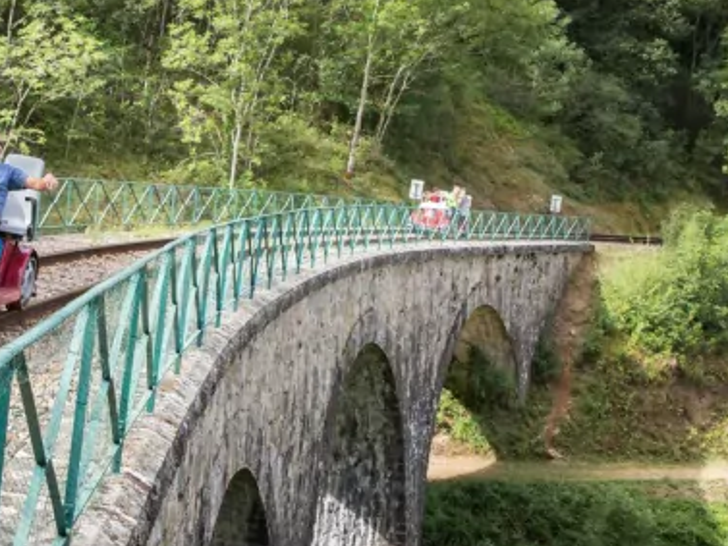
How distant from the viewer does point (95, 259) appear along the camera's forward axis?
14.4 m

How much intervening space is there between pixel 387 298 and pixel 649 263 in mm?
19538

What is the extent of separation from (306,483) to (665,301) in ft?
76.4

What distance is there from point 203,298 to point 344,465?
37.1 feet

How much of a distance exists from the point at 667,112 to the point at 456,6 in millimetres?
19541

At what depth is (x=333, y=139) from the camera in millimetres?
33464

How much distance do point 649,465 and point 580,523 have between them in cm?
571

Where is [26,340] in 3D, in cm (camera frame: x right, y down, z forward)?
(-87, 18, 276)

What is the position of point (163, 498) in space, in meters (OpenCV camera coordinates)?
(-0.83, 0.93, 4.54)

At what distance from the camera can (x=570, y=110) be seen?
45.1m

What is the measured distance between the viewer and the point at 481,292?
80.5 feet

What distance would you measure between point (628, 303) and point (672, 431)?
156 inches

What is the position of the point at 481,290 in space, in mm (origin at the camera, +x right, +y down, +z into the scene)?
(2362, 344, 24529)

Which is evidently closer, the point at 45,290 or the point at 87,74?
the point at 45,290

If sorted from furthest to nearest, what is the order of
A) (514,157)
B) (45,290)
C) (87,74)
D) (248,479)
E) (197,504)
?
1. (514,157)
2. (87,74)
3. (45,290)
4. (248,479)
5. (197,504)

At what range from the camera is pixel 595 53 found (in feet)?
157

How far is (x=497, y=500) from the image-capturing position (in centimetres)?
2458

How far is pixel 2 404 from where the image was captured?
2.52 m

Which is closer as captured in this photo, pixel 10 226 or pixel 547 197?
pixel 10 226

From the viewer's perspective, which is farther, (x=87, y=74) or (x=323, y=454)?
(x=87, y=74)

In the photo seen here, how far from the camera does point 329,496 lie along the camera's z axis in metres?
18.0

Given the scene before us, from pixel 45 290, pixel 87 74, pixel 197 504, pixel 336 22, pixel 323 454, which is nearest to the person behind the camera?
pixel 197 504

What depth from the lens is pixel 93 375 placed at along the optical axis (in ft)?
13.1
